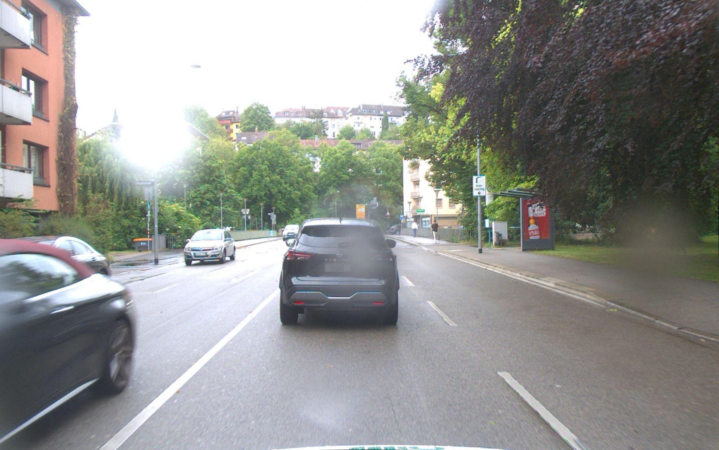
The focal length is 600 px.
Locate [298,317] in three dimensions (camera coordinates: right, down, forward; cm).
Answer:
(-97, 132, 881)

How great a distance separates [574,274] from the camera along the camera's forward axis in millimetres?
15634

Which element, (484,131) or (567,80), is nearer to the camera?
(567,80)

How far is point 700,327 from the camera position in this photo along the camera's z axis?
875 cm

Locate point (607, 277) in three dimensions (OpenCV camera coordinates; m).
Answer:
(5.84, 1.30, 14.58)

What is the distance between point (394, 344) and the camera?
7.87 m

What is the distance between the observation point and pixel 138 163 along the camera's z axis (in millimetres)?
40501

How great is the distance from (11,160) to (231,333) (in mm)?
19031

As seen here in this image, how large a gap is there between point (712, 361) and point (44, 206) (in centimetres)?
2600

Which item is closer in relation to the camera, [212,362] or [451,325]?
[212,362]

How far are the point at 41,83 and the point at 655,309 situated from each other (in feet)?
85.2

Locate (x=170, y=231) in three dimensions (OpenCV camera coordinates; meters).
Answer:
(-13.17, 0.63, 40.88)

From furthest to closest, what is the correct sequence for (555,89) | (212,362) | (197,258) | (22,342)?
1. (197,258)
2. (555,89)
3. (212,362)
4. (22,342)

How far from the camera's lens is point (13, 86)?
23373 millimetres

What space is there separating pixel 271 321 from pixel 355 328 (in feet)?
5.85

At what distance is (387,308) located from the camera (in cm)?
850

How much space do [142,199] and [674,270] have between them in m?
33.9

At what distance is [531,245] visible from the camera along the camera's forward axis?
27890mm

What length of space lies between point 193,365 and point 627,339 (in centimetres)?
570

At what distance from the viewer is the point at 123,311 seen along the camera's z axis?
18.6 feet

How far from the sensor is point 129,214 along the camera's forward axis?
132ft

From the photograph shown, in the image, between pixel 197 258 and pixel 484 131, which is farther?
pixel 197 258

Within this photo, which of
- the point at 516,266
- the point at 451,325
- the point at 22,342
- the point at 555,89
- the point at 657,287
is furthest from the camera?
the point at 516,266
